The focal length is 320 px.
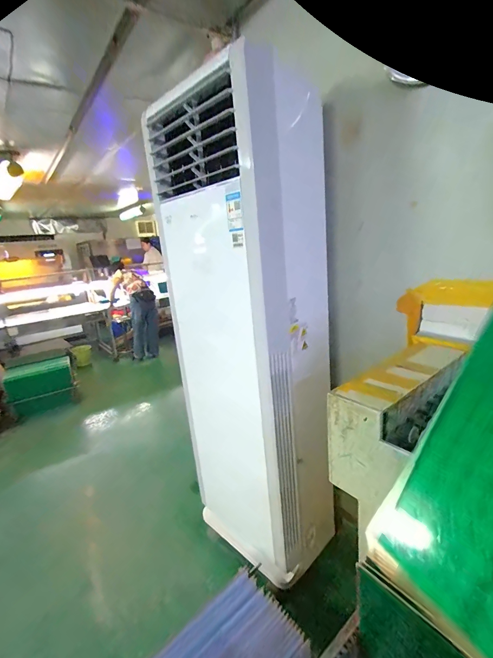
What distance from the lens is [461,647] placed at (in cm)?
39.1

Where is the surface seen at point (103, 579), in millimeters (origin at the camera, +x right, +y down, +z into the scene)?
(-724, 1271, 1611)

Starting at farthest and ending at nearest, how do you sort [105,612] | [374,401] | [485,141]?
[105,612] → [485,141] → [374,401]

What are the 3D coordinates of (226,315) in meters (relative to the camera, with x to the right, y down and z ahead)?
(-0.099, -0.066, 1.584)

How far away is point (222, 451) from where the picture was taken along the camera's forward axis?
1.799 metres

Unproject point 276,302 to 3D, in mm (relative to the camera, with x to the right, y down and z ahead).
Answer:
(106, -94, 1138)

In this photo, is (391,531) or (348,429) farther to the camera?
(348,429)

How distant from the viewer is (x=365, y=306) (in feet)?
5.223

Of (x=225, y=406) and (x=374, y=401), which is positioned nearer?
(x=374, y=401)

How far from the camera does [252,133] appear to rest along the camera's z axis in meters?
0.954

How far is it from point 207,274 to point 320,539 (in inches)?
53.86

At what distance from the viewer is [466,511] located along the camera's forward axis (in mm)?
430

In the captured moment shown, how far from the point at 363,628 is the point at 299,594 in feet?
2.528

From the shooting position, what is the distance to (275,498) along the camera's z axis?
1.269 metres

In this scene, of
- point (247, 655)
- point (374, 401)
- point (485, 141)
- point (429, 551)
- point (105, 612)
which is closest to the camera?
point (429, 551)

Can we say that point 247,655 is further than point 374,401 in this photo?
Yes

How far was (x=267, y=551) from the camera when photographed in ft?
5.392

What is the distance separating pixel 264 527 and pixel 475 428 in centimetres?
154.6

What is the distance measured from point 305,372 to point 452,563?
86.6cm

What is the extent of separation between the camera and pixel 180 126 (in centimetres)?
118.3

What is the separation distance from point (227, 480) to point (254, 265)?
127.9cm

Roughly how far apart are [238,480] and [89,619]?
0.883 meters

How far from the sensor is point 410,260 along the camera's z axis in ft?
4.788
